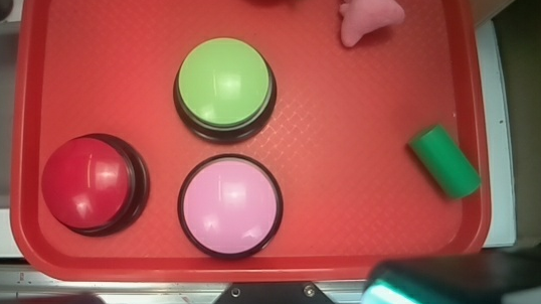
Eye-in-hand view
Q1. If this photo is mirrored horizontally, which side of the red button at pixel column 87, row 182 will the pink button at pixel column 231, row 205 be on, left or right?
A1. left

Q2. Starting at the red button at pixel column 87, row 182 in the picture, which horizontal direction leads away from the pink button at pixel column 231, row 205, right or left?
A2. left

